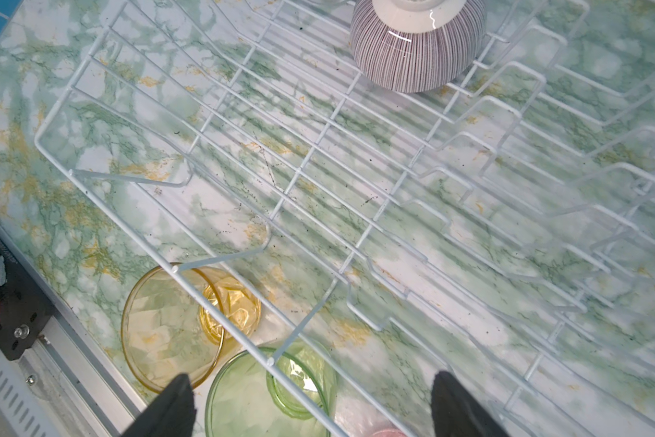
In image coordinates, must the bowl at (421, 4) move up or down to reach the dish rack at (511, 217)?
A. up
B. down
B
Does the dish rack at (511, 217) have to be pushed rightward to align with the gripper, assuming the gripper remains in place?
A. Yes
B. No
B
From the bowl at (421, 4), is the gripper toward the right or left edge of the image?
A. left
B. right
A
